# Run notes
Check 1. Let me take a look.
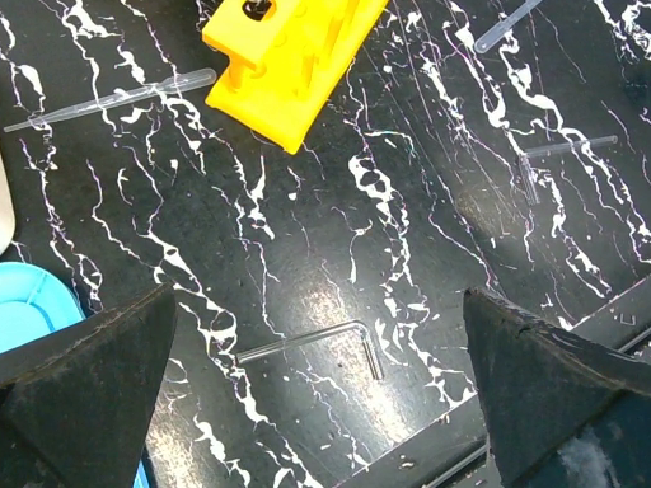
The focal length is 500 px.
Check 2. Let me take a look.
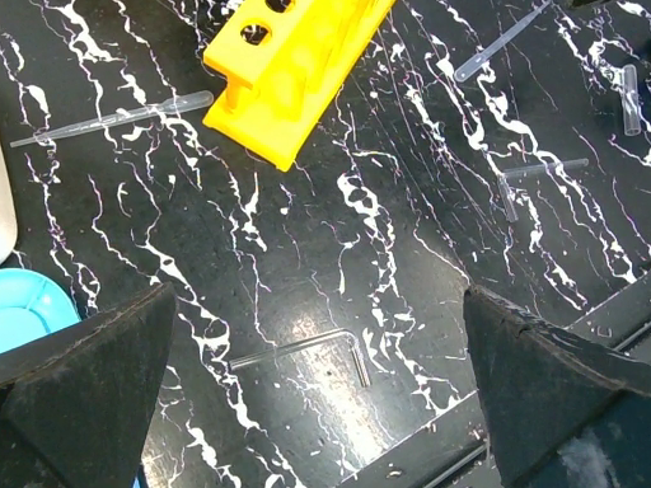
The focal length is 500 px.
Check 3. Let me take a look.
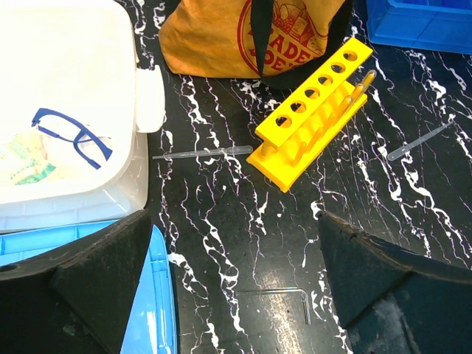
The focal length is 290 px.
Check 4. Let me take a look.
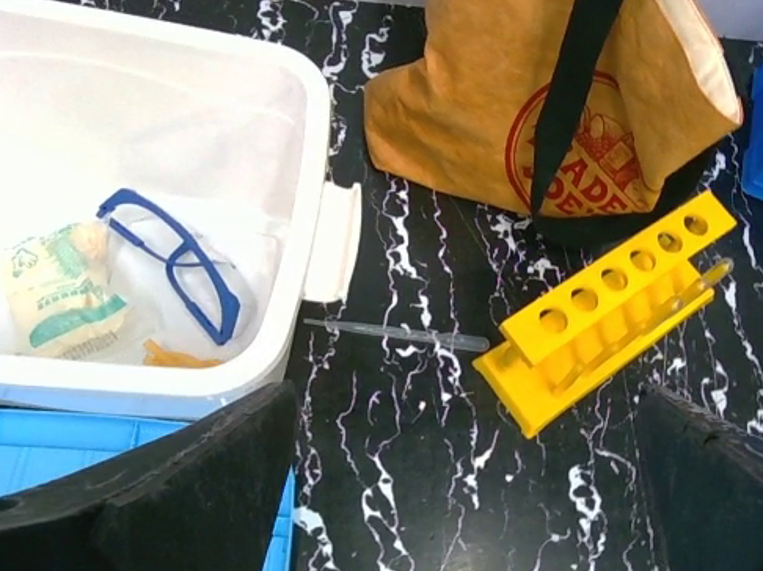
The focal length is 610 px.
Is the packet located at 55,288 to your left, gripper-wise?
yes
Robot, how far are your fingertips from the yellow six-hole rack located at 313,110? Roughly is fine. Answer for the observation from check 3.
approx 28 cm
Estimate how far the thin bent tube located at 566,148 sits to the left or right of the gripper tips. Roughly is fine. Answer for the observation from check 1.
21 cm right, more or less.
